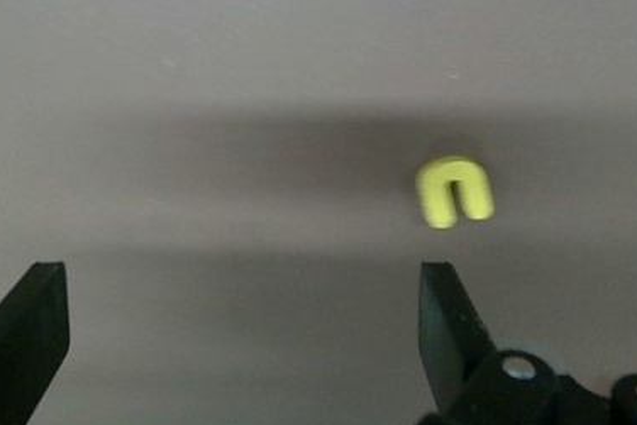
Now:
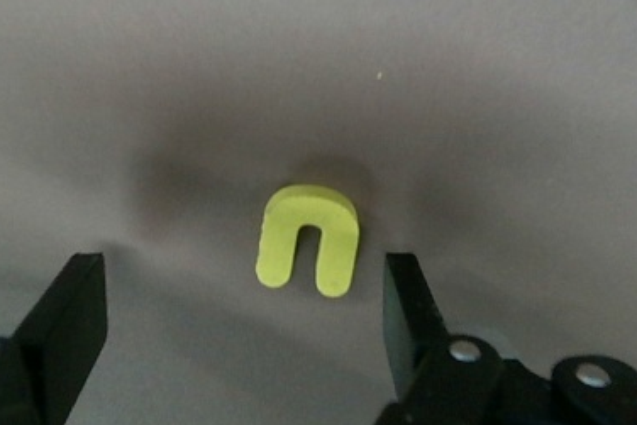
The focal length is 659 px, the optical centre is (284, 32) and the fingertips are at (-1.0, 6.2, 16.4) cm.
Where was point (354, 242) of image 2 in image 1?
[484, 181]
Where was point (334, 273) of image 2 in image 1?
[480, 204]
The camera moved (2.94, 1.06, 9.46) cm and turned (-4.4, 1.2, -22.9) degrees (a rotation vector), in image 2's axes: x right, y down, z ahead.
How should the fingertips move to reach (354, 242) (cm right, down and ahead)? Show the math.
Same point in image 1: (484, 181)
Lens distortion: small
Without the rotation = (484, 181) rotated by (4.4, -1.2, 22.9) degrees = (404, 191)
Shift in y = 191 - 242 = -51 px
Pixels from centre = 191 - 32 = 159 px
Depth = (focal length * move down - pixels from centre * move ahead) / shift = (659 * 1.06 - 159 * 9.46) / (-51) = (698.54 - 1504.14) / (-51) = -805.6 / (-51) = 15.8 cm
Right of the camera = (x - centre x) * depth / focal length = (354 - 284) * 15.8 / 659 = 1.7 cm
Down from the camera = (y - centre y) * depth / focal length = (242 - 32) * 15.8 / 659 = 5.0 cm
From the fingertips = (right, down, depth) - fingertips = (1.7, 5.0, 15.8) - (-1.0, 6.2, 16.4) = (2.7, -1.2, -0.6) cm
Would closing now pinch that exact spot? maybe
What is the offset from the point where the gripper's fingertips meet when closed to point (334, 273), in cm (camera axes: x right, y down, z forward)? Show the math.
Same point in image 1: (480, 204)
Lens distortion: small
Without the rotation = (480, 204) rotated by (4.4, -1.2, 22.9) degrees = (391, 209)
Shift in y = 209 - 273 = -64 px
Pixels from centre = 209 - 32 = 177 px
Depth = (focal length * move down - pixels from centre * move ahead) / shift = (659 * 1.06 - 177 * 9.46) / (-64) = (698.54 - 1674.42) / (-64) = -975.88 / (-64) = 15.2 cm
Right of the camera = (x - centre x) * depth / focal length = (334 - 284) * 15.2 / 659 = 1.2 cm
Down from the camera = (y - centre y) * depth / focal length = (273 - 32) * 15.2 / 659 = 5.6 cm
From the fingertips = (right, down, depth) - fingertips = (1.2, 5.6, 15.2) - (-1.0, 6.2, 16.4) = (2.2, -0.6, -1.2) cm
Would closing now pinch that exact spot? maybe
